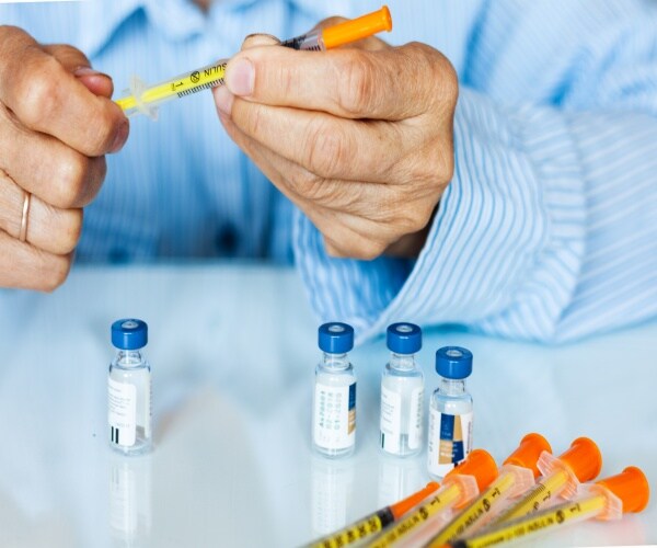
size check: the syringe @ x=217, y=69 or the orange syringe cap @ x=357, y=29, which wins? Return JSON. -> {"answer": "syringe"}
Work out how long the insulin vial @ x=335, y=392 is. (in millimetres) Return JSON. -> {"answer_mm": 52}
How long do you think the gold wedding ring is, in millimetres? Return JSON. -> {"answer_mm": 20}
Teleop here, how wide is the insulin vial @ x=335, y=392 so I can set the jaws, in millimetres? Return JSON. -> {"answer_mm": 16}
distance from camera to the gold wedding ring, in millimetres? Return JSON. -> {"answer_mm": 598}
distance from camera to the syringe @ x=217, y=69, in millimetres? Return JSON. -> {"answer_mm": 546}
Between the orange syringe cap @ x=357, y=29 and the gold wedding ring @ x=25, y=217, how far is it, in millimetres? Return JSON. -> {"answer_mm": 167}
